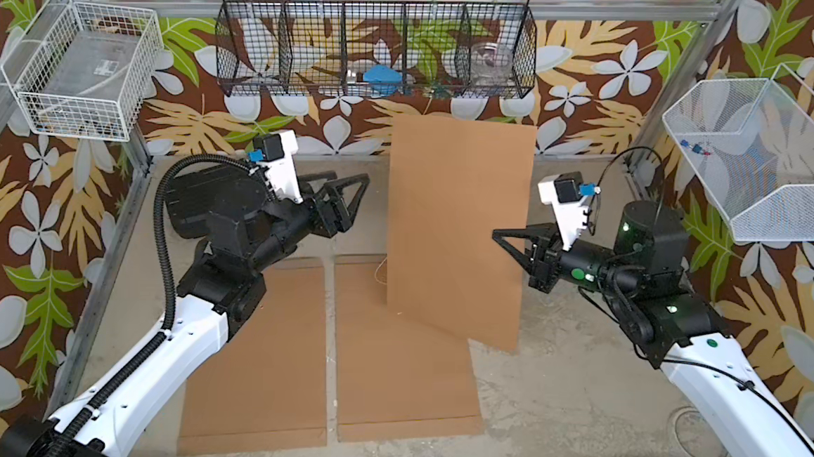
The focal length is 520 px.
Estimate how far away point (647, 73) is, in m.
1.091
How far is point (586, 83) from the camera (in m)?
1.110
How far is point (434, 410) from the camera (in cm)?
86.6
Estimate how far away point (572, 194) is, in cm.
61.9
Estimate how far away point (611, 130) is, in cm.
121.5
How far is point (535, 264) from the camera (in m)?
0.676
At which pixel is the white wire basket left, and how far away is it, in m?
(105, 52), 0.923 m
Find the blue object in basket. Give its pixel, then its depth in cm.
(384, 81), 95.4 cm
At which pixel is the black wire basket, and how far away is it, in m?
(390, 40), 1.011 m
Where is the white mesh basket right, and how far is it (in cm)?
(763, 148), 86.6 cm
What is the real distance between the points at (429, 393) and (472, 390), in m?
0.075
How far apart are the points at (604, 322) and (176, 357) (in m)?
0.791
